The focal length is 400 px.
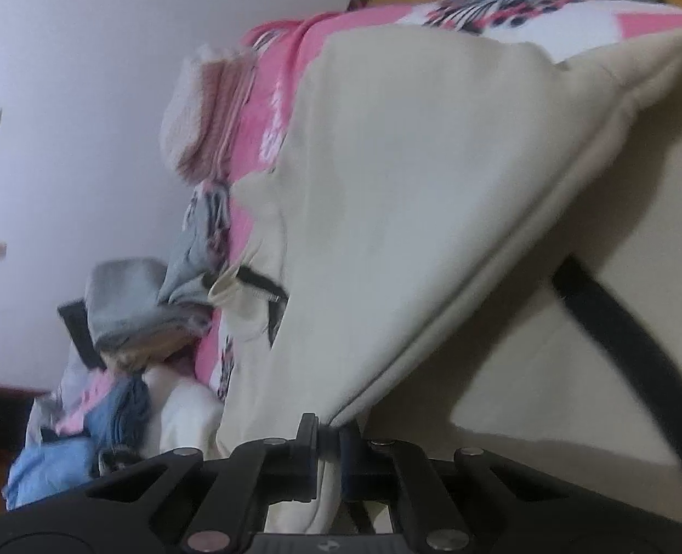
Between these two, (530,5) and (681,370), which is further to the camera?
(530,5)

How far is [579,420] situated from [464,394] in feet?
0.138

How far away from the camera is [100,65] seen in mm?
1263

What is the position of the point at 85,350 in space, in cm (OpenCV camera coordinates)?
(-48.2, 12.6, 66.0)

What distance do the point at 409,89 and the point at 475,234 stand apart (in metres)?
0.072

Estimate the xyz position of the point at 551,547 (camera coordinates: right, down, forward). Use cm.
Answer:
(3.7, 4.5, 5.3)

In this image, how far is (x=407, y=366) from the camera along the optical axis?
123 mm

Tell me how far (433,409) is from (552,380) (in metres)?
0.047

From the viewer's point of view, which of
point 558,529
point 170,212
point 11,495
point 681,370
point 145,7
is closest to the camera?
point 558,529

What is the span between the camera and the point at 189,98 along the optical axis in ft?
2.013

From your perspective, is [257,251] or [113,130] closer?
[257,251]

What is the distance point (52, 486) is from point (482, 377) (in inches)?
23.56

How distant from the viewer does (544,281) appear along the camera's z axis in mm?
127

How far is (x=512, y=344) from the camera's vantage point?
0.134 meters

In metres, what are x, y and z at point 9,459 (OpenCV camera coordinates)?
(-2.312, 1.176, 1.944)

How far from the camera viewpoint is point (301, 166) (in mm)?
296

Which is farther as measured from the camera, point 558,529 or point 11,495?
point 11,495

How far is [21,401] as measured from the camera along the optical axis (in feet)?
5.931

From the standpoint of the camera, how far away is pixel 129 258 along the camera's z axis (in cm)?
75.9

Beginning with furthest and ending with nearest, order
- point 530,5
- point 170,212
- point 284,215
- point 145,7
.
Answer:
point 170,212, point 145,7, point 284,215, point 530,5

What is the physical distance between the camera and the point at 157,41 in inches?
51.56

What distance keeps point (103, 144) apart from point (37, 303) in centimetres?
85.4

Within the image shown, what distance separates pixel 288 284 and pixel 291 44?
313 millimetres
